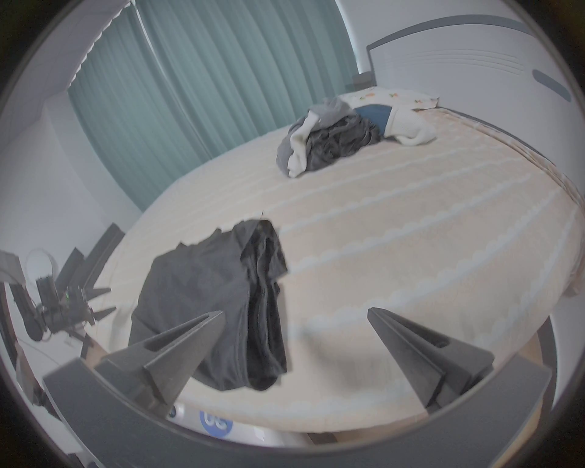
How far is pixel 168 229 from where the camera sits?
18.32 inches

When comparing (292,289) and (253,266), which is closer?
(292,289)

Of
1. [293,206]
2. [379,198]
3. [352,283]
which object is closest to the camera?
[352,283]

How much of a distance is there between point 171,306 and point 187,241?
187 mm

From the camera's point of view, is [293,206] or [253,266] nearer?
[253,266]

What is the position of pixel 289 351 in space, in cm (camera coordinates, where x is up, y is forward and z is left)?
(-11.2, 13.1, 0.3)

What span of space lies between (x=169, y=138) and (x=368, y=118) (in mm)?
1979

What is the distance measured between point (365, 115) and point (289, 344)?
1.674ft

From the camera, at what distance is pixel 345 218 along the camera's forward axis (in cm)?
22.5

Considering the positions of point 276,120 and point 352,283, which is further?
point 276,120

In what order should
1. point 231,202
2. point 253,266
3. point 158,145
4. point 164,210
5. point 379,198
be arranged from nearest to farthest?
point 253,266 → point 379,198 → point 231,202 → point 164,210 → point 158,145

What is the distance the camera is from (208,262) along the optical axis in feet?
0.758

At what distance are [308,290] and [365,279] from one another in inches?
2.49

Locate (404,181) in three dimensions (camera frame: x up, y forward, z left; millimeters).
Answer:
(94, 235, -197)

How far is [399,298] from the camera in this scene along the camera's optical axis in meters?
0.128

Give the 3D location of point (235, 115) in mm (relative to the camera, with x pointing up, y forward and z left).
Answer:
(1144, 1255, 552)

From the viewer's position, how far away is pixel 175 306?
204mm

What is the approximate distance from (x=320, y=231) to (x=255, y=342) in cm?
16.4

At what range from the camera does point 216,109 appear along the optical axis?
1186 millimetres

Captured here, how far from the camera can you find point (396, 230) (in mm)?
180

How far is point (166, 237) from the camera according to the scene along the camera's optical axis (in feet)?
1.401

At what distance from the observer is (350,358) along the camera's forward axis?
0.110 m

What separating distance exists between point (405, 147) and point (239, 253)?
446 millimetres
